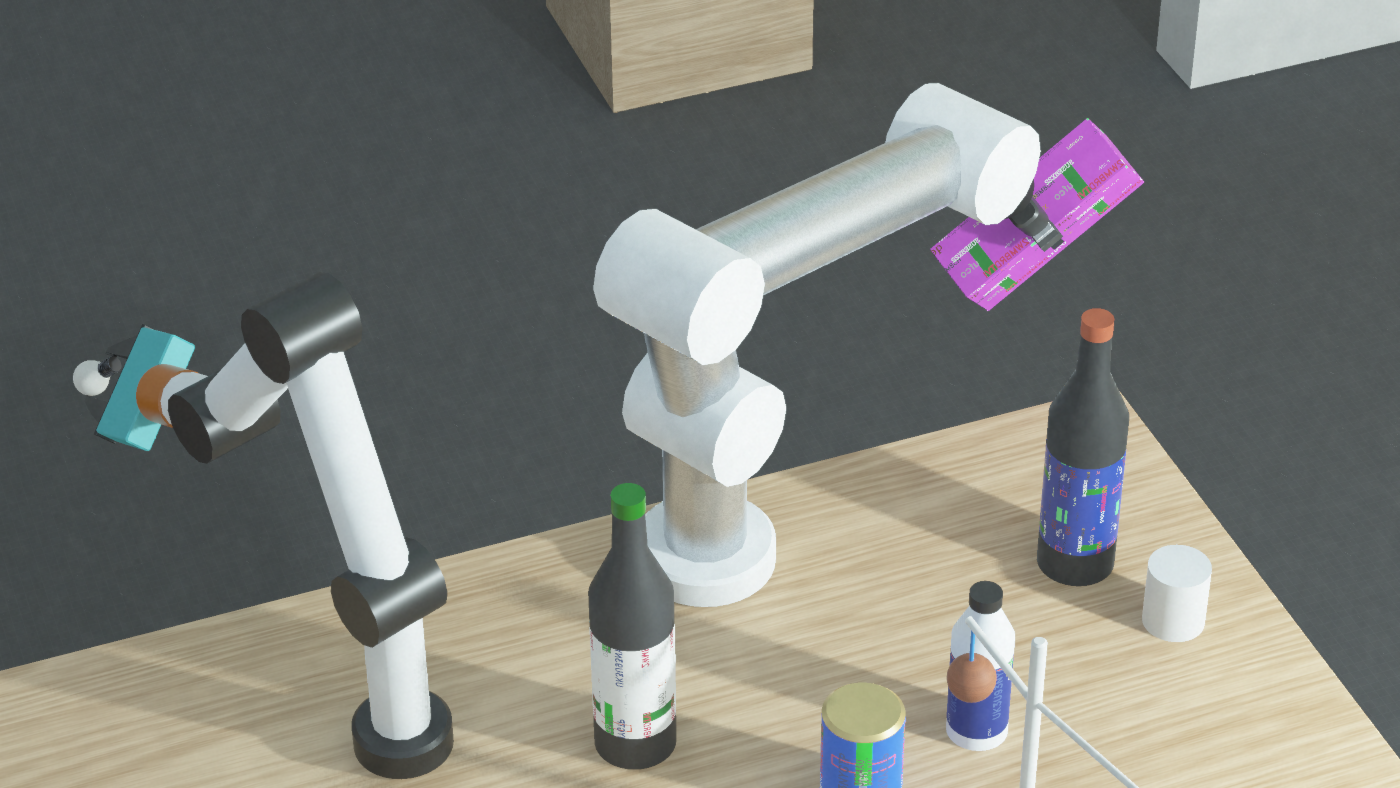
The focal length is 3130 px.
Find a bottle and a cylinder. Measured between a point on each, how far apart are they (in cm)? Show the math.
Bottle: pixel (632, 643), depth ~ 275.8 cm
Cylinder: pixel (1176, 593), depth ~ 294.3 cm
Difference across the image ~ 50.8 cm
Depth difference = 294.3 - 275.8 = 18.5 cm
Total distance = sqrt(difference across the image**2 + depth difference**2) = sqrt(50.8**2 + 18.5**2) = 54.1 cm
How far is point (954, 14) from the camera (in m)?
5.173
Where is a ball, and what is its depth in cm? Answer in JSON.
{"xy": [971, 678], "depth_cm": 267.1}
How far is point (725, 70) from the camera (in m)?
4.984
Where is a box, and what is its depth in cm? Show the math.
Pixel: (1068, 203)
Edge pixels: (955, 282), (1116, 149)
Apparent span = sqrt((1116 - 955)**2 + (282 - 149)**2) = 209 px
Actual span ~ 21.6 cm
Depth = focal length * actual span / apparent span = 3130 * 21.6 / 209 = 323.5 cm
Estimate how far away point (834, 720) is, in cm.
275.2
